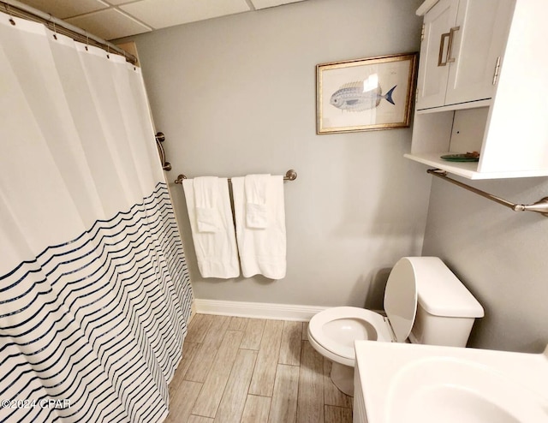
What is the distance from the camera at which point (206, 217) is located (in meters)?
1.50

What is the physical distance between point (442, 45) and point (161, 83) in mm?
1432

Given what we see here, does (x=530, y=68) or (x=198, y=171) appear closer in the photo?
(x=530, y=68)

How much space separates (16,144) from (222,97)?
37.4 inches

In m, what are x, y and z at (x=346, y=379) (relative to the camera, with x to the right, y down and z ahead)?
(0.41, 0.95, 1.29)

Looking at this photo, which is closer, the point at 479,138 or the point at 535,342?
the point at 535,342

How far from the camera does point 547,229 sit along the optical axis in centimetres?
67

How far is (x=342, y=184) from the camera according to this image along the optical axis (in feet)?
4.62

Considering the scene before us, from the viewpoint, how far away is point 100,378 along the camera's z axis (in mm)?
863

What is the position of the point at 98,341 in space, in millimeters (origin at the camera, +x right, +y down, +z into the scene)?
(-682, 503, 883)

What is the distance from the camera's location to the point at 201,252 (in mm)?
1625

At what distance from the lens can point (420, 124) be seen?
1121 mm

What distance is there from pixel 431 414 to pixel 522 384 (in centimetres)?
27

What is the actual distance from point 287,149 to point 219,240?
76 cm

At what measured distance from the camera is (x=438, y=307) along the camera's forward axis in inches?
35.9

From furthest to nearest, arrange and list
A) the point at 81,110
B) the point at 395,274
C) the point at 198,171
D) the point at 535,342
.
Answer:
1. the point at 198,171
2. the point at 395,274
3. the point at 81,110
4. the point at 535,342

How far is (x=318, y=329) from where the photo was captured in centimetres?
126

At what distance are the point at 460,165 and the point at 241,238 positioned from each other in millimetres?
1183

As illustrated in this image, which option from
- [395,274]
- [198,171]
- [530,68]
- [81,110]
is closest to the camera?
[530,68]

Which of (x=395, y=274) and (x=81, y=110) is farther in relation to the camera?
(x=395, y=274)

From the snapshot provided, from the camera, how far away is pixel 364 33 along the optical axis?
115cm

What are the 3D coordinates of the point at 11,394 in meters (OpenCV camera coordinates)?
(-0.71, 0.49, 0.62)

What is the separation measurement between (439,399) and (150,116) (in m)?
1.82
